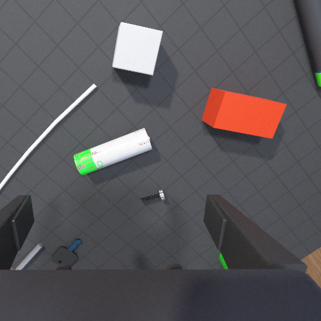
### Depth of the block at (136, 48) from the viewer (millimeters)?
193 mm, roughly.

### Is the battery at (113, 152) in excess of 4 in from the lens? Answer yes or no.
Yes.

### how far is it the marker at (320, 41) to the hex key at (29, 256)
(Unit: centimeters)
Somewhere around 34.1 cm.

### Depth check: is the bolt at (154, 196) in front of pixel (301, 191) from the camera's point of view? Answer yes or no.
Yes.

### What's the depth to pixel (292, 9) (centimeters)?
That's 23.8 cm.

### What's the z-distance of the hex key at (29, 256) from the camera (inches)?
Depth: 10.6 in.

